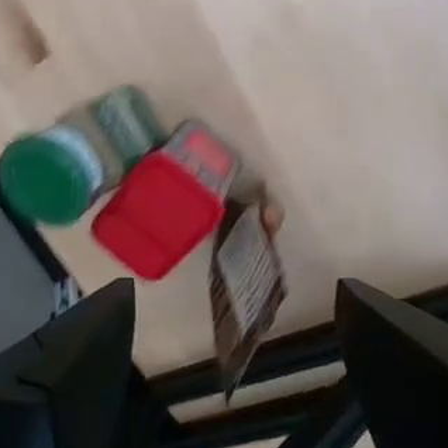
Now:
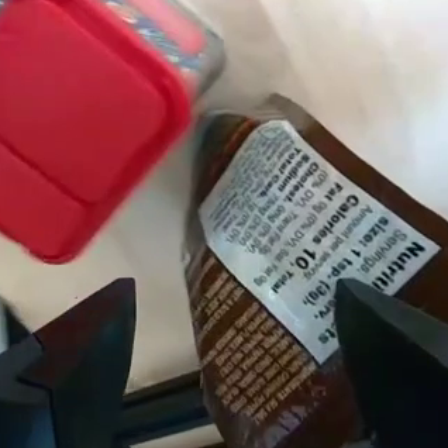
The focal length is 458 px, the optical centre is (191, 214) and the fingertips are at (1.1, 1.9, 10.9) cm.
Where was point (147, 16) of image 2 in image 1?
[202, 161]
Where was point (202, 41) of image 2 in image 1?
[229, 164]
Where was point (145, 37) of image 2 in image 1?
[201, 180]
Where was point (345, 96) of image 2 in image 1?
[316, 189]
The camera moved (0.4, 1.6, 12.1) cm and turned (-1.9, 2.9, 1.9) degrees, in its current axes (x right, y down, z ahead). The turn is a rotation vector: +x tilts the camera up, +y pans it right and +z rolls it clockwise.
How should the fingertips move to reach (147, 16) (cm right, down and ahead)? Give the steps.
Same point in image 1: (202, 161)
Lens distortion: small
Corrected for the turn = (202, 161) rotated by (1.9, -2.9, -1.9) degrees = (177, 146)
Parallax in y = 146 - 16 = 130 px
Pixels from centre = 146 - 214 = -68 px
Depth = (focal length × move down - pixels from centre × move ahead) / parallax = (458 × 1.6 - (-68) × 12.1) / 130 = (732.8 - (-822.8)) / 130 = 1555.6 / 130 = 12.0 cm
Right of the camera = (x - centre x) × depth / focal length = (147 - 191) × 12.0 / 458 = -1.2 cm
Down from the camera = (y - centre y) × depth / focal length = (16 - 214) × 12.0 / 458 = -5.2 cm
Offset = (right, down, depth) - fingertips = (-1.2, -5.2, 12.0) - (1.1, 1.9, 10.9) = (-2.3, -7.1, 1.1) cm
Would closing now pinch that exact spot? no
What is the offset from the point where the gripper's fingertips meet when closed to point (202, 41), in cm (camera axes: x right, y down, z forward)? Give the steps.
Same point in image 1: (229, 164)
Lens distortion: small
Corrected for the turn = (229, 164) rotated by (1.9, -2.9, -1.9) degrees = (204, 148)
Parallax in y = 148 - 41 = 107 px
Pixels from centre = 148 - 214 = -66 px
Depth = (focal length × move down - pixels from centre × move ahead) / parallax = (458 × 1.6 - (-66) × 12.1) / 107 = (732.8 - (-798.6)) / 107 = 1531.4 / 107 = 14.3 cm
Right of the camera = (x - centre x) × depth / focal length = (202 - 191) × 14.3 / 458 = 0.3 cm
Down from the camera = (y - centre y) × depth / focal length = (41 - 214) × 14.3 / 458 = -5.4 cm
Offset = (right, down, depth) - fingertips = (0.3, -5.4, 14.3) - (1.1, 1.9, 10.9) = (-0.8, -7.3, 3.4) cm
Would closing now pinch that exact spot? no
